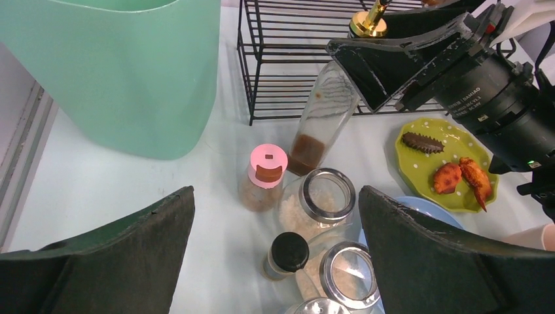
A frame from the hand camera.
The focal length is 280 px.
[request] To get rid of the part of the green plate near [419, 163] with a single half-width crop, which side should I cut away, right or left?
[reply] Right.
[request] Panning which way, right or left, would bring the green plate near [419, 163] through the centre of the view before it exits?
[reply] Right.
